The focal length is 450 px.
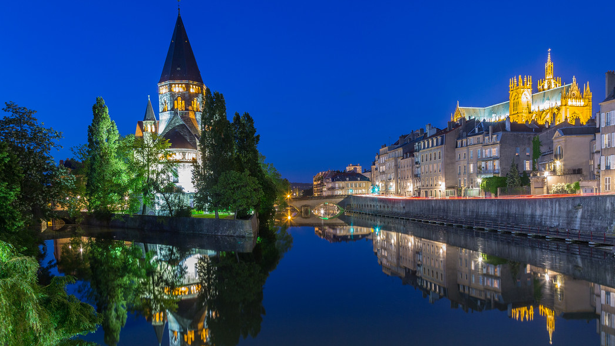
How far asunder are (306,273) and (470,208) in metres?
31.6

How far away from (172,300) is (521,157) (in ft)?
205

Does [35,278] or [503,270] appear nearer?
[35,278]

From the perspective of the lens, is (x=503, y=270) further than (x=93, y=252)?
No

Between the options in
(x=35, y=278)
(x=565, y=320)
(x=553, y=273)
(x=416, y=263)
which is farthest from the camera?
(x=416, y=263)

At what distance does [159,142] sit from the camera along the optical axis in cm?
5433

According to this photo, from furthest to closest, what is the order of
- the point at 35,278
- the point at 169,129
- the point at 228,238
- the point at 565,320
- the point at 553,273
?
the point at 169,129 > the point at 228,238 > the point at 553,273 > the point at 565,320 > the point at 35,278

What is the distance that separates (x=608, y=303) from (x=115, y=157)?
51610mm

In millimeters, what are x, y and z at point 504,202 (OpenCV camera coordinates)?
(20909, 3105, 47528)

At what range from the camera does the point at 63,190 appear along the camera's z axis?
27205 millimetres

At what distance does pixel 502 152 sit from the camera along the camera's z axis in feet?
224

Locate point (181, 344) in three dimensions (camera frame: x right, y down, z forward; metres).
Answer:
(-4.41, 6.00, 15.60)

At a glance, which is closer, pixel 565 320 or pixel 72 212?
pixel 565 320

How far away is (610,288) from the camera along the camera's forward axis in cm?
2140

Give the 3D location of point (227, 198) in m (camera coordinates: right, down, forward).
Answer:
(-7.83, 2.47, 44.10)

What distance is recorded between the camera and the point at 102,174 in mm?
53450

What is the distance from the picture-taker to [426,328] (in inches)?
673

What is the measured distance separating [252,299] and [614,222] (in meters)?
28.4

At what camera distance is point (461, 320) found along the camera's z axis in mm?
17978

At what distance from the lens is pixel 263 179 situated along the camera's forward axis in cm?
5885

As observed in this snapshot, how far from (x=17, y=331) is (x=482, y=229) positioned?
155ft

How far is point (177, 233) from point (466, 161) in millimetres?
49159

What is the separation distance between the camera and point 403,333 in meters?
16.4
